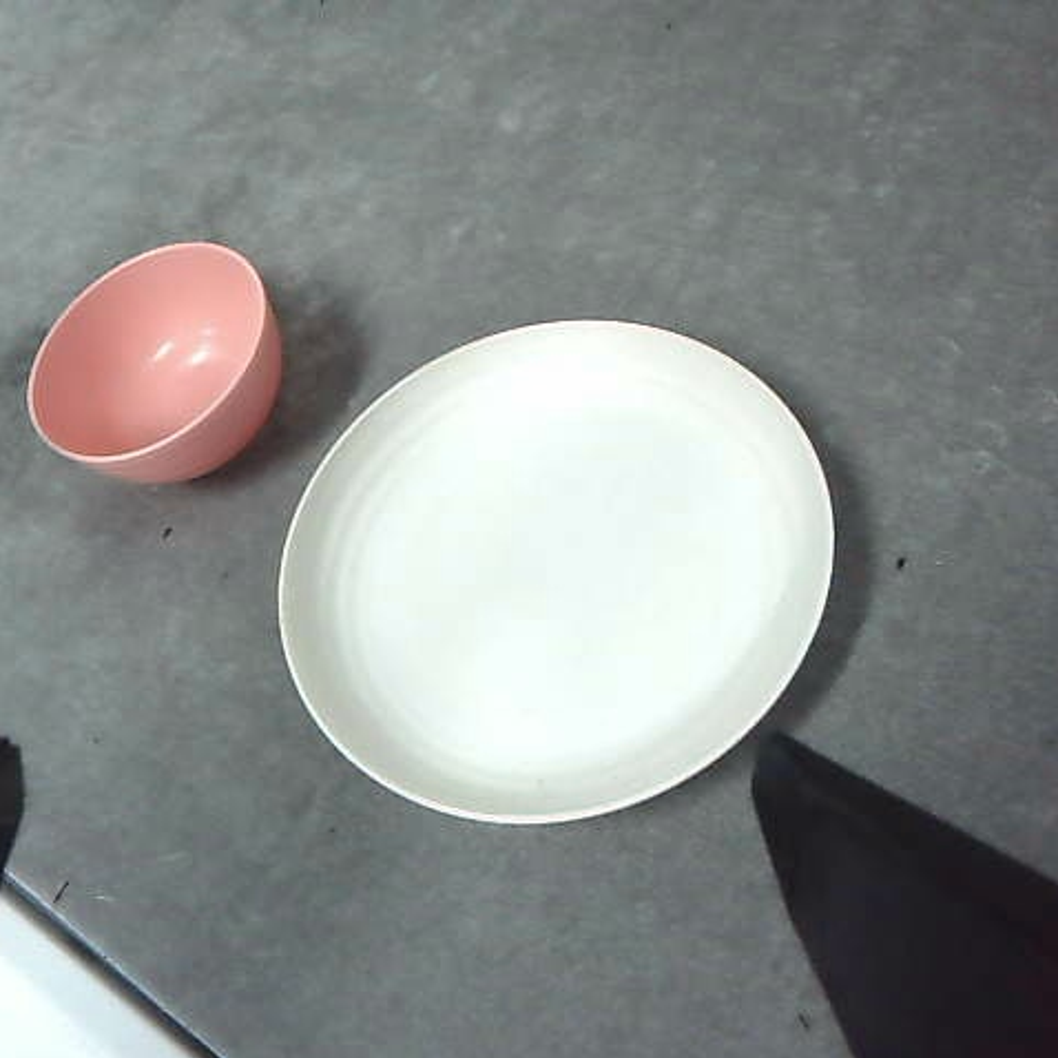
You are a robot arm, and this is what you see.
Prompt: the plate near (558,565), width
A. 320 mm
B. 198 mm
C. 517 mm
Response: B

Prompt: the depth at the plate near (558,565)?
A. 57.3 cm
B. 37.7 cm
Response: B

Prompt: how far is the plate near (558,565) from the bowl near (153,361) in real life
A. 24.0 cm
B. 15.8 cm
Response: A

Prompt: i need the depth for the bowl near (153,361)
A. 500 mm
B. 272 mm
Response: A

